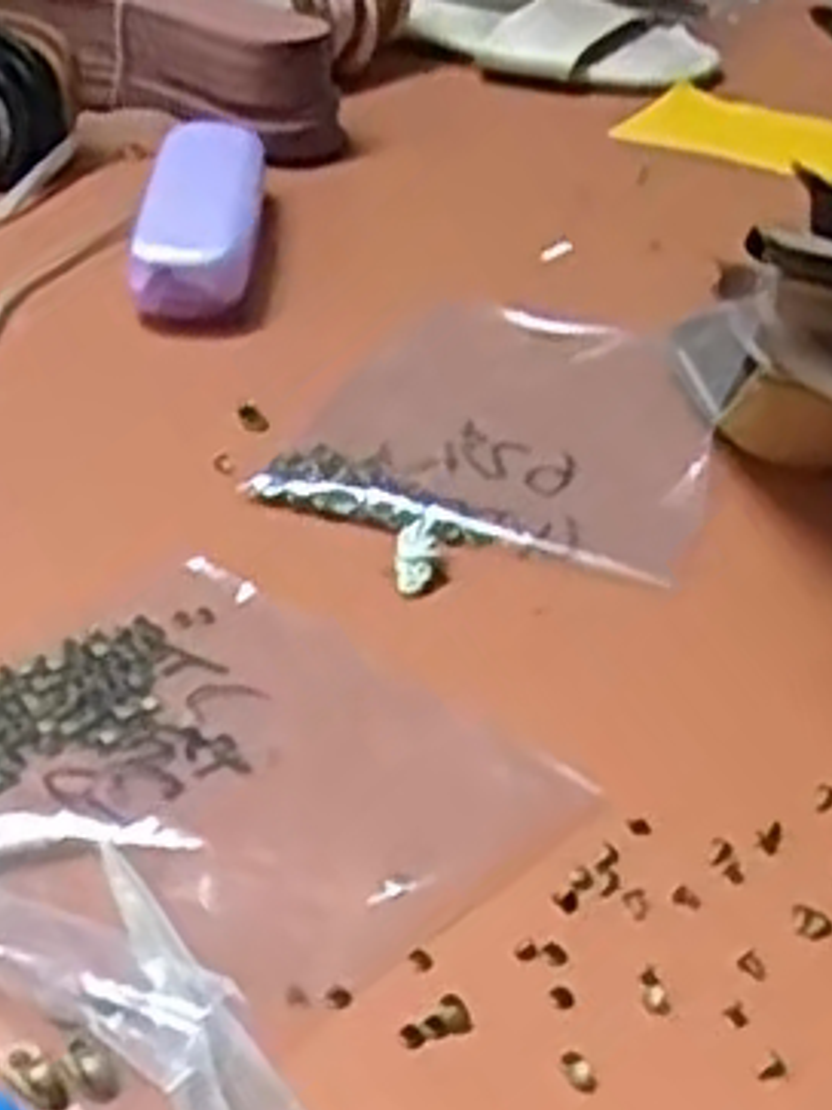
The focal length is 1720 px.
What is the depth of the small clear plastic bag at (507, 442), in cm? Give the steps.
Edge pixels: (259, 468), (684, 553)
Physical size ≈ 14.9 cm
Size in the image = √((684 - 259)² + (553 - 468)²) = 433 px
Depth = focal length · physical size / size in the image = 1720 · 14.9 / 433 = 59.2 cm
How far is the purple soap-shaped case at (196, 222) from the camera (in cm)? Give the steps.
Edge pixels: (211, 120), (183, 324)
Physical size ≈ 8.3 cm
Size in the image = √((211 - 183)² + (324 - 120)²) = 206 px
Depth = focal length · physical size / size in the image = 1720 · 8.3 / 206 = 69.3 cm
